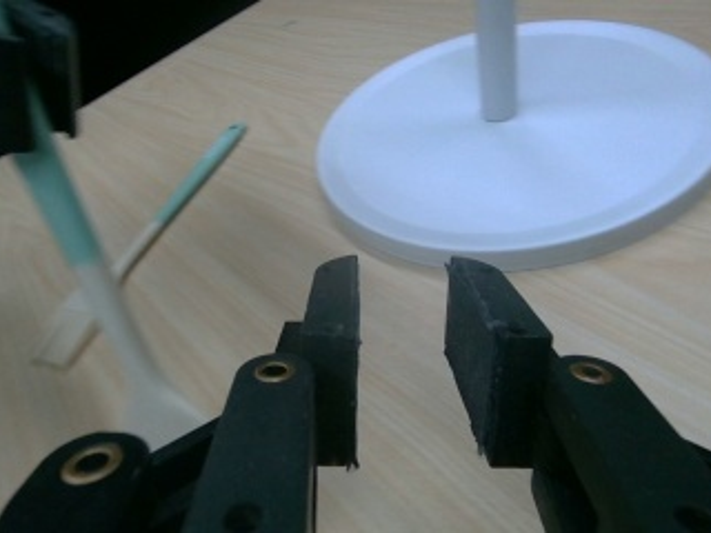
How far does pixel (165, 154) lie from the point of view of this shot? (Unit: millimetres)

365 millimetres

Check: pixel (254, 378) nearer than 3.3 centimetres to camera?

No

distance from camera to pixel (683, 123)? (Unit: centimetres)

21.5 centimetres

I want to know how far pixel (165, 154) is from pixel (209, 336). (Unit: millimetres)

198 millimetres

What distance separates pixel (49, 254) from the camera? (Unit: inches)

12.4 inches

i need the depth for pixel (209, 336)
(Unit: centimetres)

22.5 centimetres

